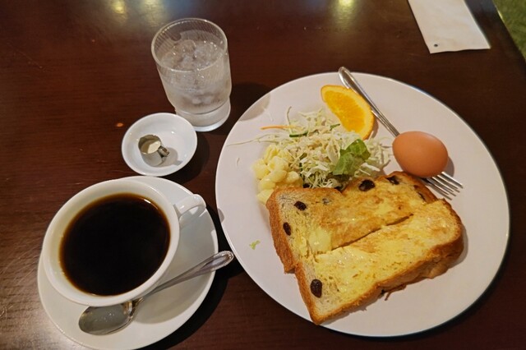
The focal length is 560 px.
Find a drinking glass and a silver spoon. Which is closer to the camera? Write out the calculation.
Drinking glass: pixel (195, 71), depth: about 51.2 cm
Silver spoon: pixel (130, 308), depth: about 43.4 cm
Depths: 43.4 < 51.2
Closer: silver spoon
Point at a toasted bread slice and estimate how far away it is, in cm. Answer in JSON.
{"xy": [380, 262], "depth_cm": 45.3}
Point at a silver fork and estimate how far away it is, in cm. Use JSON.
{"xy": [435, 181], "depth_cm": 50.8}
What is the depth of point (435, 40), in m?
0.625
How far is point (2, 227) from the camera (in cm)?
50.7
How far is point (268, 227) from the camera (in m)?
0.483
